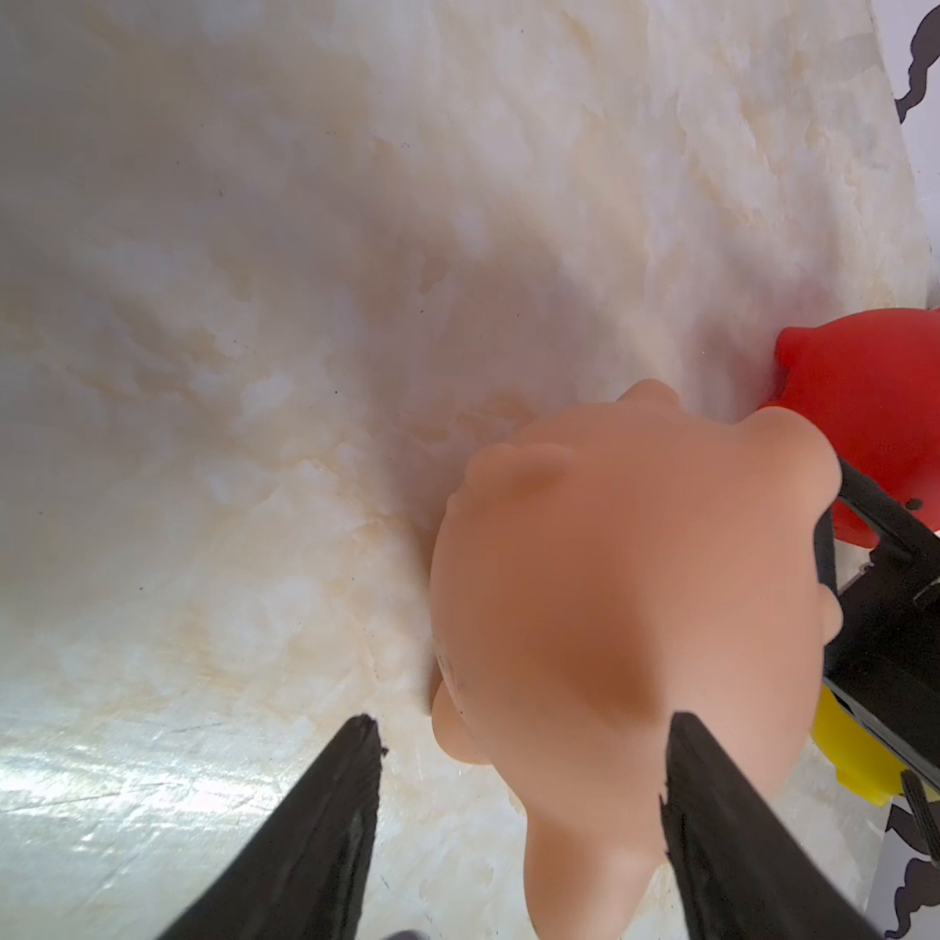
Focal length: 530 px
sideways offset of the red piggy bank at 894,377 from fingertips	Right: 18.0 cm.
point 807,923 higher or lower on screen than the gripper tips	Lower.
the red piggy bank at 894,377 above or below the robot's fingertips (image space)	Above.
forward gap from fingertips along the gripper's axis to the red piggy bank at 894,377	17.6 cm.
